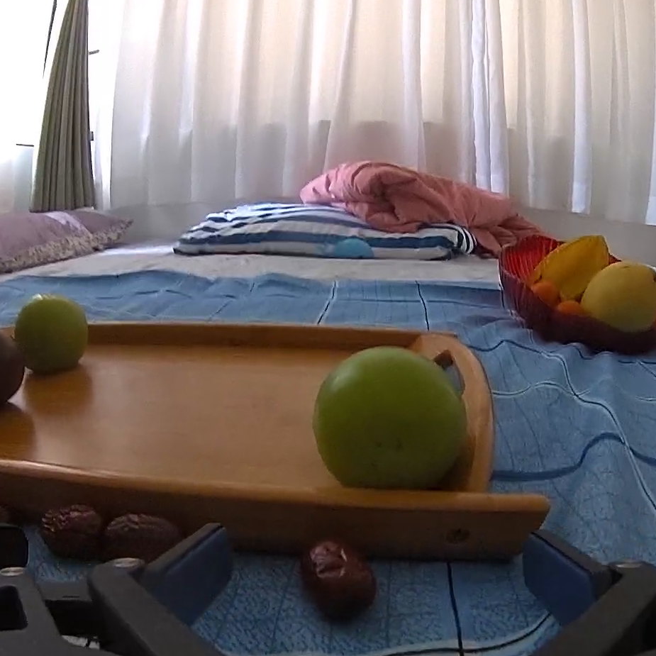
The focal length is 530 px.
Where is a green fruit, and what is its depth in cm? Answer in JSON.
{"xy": [391, 427], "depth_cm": 18.1}
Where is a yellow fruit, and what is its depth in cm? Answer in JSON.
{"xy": [624, 296], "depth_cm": 47.4}
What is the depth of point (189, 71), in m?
1.483
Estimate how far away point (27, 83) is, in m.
1.312
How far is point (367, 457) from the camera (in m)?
0.182
